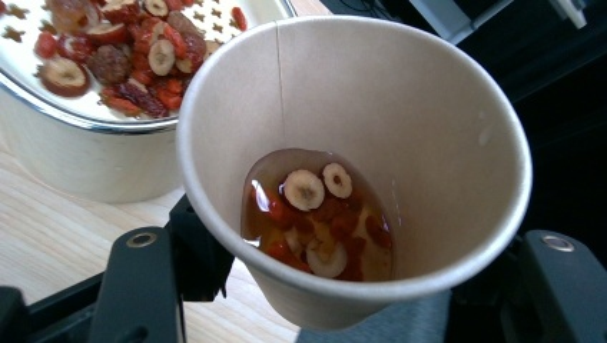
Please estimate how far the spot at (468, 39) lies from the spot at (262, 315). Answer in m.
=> 1.845 m
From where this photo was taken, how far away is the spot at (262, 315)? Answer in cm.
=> 23.4 cm.
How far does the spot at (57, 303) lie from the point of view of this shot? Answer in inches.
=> Approximately 2.5 in.
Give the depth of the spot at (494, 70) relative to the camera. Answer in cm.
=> Depth: 169.8 cm.
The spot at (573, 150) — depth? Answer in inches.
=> About 37.1 in.
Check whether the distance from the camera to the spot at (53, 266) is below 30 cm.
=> Yes.
